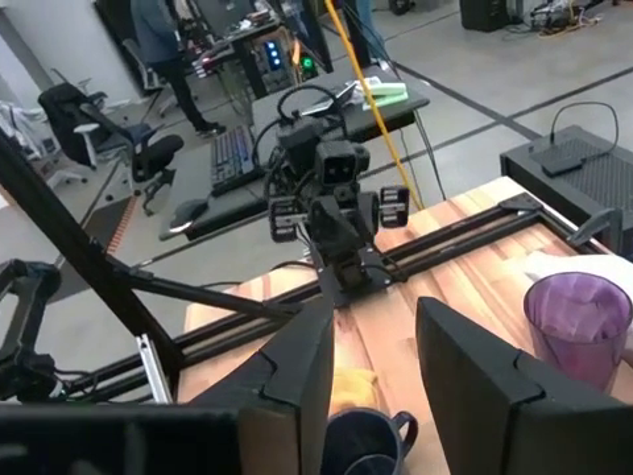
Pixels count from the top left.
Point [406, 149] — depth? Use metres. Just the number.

3.11

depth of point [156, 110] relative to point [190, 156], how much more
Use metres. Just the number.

3.73

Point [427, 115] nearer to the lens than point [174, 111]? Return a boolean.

True

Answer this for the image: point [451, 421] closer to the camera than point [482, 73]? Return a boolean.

True

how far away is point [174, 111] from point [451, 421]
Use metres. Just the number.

5.60

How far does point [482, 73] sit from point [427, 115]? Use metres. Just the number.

0.87

